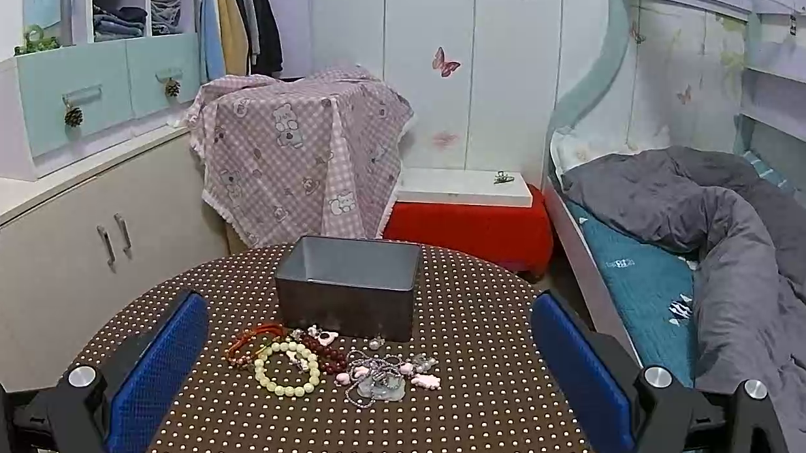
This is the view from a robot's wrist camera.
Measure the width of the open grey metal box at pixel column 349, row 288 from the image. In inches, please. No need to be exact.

about 6 inches

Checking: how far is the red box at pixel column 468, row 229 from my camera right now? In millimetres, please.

about 1566 millimetres

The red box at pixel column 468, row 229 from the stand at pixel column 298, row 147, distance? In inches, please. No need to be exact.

about 31 inches

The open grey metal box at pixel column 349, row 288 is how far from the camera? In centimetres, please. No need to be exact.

about 38 centimetres

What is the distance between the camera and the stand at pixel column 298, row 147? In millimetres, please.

about 1170 millimetres

